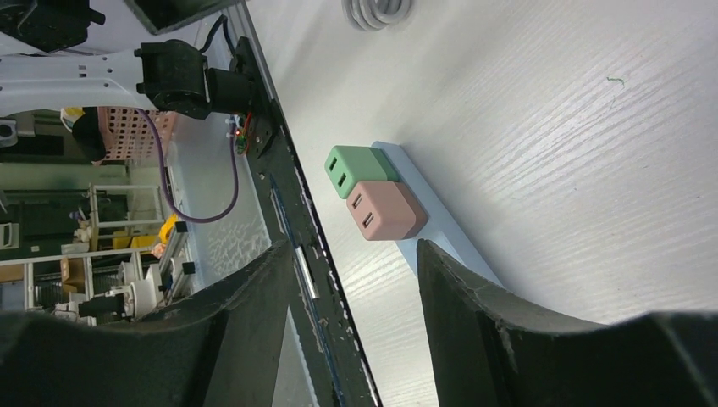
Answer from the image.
From where this photo was taken, how far away is the pale blue power strip at (442,231)?
=> 264 millimetres
gripper has to go left to reach the pale blue power strip at (442,231)?
=> No
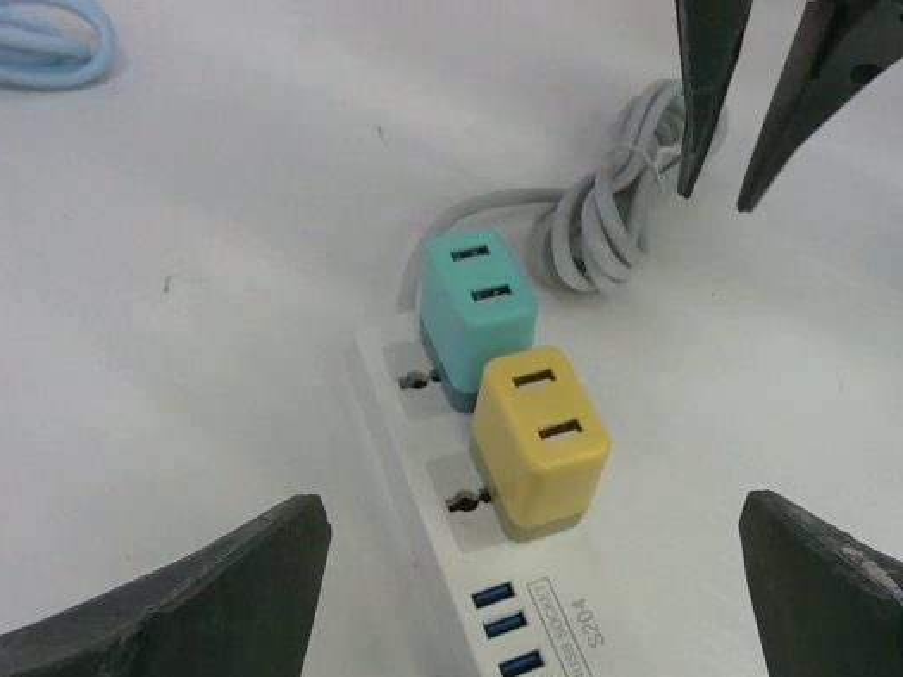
From where this photo was taken, how far away is the yellow plug at (540,438)?
=> 198 millimetres
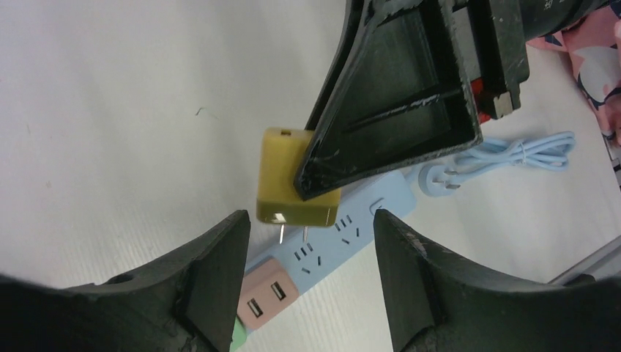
From where this photo was taken, how far away is the boxy mustard-yellow plastic plug at (283,208)?
=> 151 millimetres
